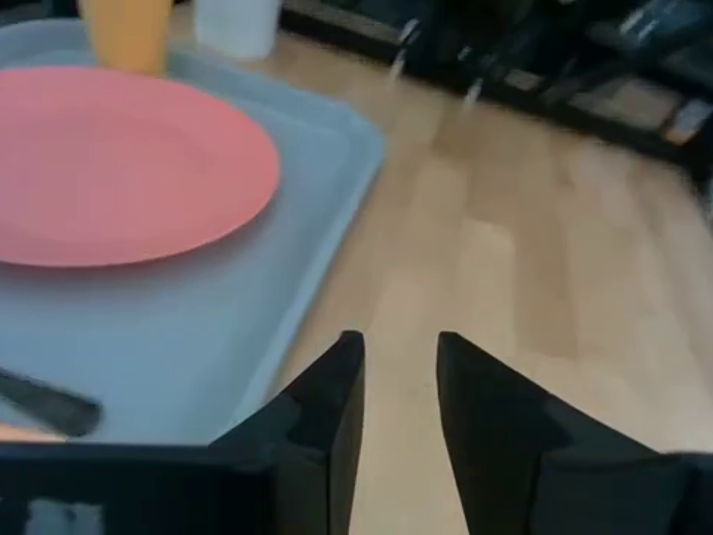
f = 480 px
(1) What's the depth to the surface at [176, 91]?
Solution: approximately 16.3 inches
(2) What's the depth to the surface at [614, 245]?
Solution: approximately 18.6 inches
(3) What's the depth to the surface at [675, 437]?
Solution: approximately 11.9 inches
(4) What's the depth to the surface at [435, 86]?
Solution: approximately 26.8 inches
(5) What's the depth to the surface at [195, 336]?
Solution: approximately 10.6 inches
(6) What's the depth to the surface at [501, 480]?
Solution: approximately 2.7 inches
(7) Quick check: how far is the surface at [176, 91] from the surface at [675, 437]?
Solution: approximately 18.0 inches
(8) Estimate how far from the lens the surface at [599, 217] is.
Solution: approximately 20.0 inches
